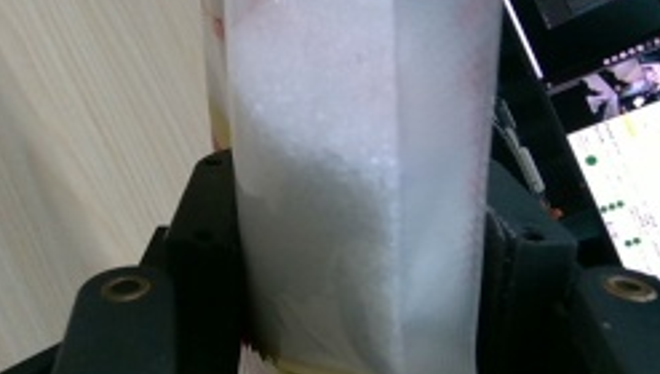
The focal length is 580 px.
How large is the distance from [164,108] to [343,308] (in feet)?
1.02

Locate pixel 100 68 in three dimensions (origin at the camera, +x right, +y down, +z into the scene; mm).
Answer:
(-129, -67, 314)

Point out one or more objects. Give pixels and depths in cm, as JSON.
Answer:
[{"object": "pouch", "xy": [356, 105], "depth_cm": 6.4}]

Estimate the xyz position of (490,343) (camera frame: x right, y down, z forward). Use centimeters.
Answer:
(2.2, 2.1, 8.2)

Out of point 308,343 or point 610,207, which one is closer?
point 308,343

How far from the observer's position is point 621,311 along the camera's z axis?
6.9 cm

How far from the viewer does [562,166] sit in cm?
166.3

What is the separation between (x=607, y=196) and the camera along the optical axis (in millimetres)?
1662

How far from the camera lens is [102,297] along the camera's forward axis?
0.07 meters

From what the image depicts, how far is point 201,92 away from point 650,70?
57.48 inches

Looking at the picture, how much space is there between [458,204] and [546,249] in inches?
0.59

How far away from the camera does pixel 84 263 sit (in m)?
0.26

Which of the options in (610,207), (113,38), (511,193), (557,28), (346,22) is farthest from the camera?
(610,207)

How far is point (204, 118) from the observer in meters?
0.40

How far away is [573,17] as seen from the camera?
1.49 meters

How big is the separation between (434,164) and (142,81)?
31.5cm

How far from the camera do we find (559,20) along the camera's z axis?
1500 millimetres

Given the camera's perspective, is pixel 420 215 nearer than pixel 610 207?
Yes
